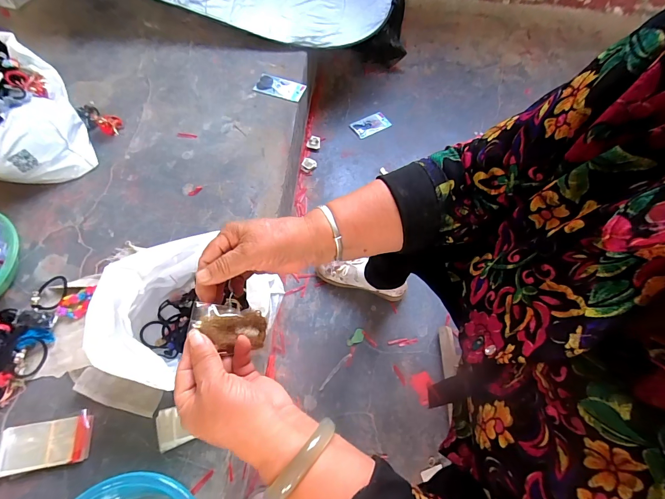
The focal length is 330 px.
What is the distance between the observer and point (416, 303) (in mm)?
858

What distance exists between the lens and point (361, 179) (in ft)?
3.451

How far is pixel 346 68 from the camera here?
50.21 inches

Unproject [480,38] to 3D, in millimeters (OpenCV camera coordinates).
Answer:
(631, -900, 1392)

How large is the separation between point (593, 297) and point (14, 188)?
1.035 m

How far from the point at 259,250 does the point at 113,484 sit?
1.341ft

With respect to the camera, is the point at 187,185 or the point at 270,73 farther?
the point at 270,73

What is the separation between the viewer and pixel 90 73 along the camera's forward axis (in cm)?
92.9

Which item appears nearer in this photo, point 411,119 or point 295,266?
point 295,266

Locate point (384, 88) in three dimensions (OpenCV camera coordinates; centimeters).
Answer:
(19.8, -61.9, 125.7)

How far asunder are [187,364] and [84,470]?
0.420 metres

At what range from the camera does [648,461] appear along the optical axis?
168mm

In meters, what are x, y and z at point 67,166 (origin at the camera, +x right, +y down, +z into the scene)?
(-0.599, -0.188, 0.737)

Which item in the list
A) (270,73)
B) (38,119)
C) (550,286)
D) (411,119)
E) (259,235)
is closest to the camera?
(550,286)

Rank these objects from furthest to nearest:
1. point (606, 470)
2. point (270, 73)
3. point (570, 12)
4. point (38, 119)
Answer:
point (570, 12)
point (270, 73)
point (38, 119)
point (606, 470)

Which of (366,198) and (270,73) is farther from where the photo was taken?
(270,73)

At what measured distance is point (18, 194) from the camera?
73.0cm

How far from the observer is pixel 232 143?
32.79 inches

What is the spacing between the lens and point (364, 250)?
1.171 feet

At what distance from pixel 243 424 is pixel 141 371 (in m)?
0.321

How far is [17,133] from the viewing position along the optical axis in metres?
0.666

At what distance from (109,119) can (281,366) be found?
74.5 centimetres

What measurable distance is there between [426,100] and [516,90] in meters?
0.374
